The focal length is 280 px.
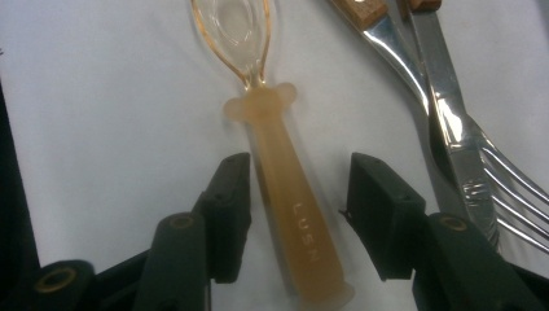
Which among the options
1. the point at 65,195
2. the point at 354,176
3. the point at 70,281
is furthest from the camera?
the point at 65,195

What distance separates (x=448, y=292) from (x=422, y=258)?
0.01m

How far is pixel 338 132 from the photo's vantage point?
113mm

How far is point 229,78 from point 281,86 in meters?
0.02

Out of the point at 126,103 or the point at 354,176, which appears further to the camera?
the point at 126,103

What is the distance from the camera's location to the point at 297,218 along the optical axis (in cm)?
9.9

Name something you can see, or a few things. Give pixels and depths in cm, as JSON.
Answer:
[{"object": "fork", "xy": [414, 71], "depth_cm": 10.7}, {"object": "translucent amber spoon", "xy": [285, 188], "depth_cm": 10.1}, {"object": "knife", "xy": [460, 130], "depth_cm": 10.6}]

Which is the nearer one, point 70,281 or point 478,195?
point 70,281

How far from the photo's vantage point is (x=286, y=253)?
0.10 m

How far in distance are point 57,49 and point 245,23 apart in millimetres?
77

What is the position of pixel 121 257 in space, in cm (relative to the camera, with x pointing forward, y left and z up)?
(11.0, 6.0, -4.0)

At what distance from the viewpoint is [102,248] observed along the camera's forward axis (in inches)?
4.32

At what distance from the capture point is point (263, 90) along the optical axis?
0.11 metres

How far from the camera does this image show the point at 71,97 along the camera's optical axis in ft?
0.37

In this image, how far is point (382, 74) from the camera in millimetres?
114

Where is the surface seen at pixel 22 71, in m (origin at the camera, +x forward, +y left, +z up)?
(0.112, 0.101, 0.034)

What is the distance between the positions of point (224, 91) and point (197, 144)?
0.078ft

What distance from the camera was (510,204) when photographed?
111 millimetres
